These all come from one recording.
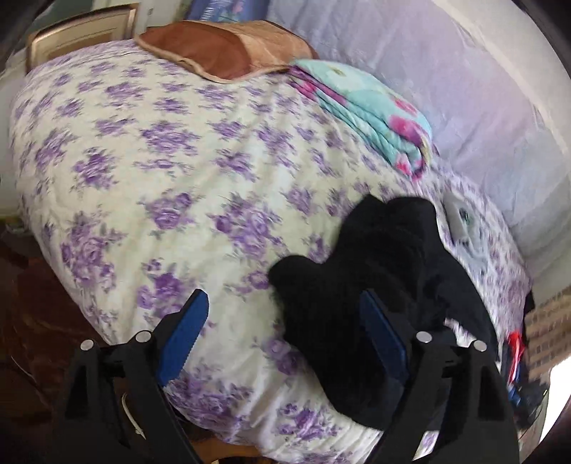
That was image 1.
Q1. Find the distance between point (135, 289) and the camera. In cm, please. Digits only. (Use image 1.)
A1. 12.9

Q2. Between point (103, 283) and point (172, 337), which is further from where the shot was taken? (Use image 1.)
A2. point (103, 283)

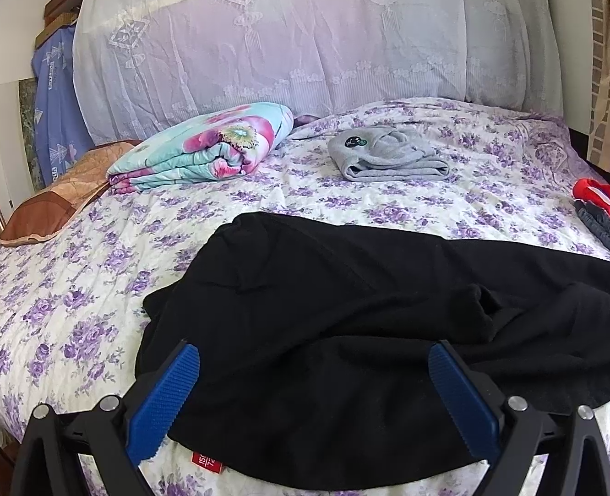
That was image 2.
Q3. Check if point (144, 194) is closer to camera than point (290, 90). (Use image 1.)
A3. Yes

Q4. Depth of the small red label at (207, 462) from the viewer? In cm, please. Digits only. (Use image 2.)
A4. 13.6

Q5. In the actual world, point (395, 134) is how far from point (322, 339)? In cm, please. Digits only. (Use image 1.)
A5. 50.0

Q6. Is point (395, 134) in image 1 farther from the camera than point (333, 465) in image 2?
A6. Yes

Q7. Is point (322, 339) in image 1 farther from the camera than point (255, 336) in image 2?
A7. No

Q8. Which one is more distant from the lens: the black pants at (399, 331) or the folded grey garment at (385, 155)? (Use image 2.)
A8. folded grey garment

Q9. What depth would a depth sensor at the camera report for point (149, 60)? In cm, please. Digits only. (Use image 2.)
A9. 74.1

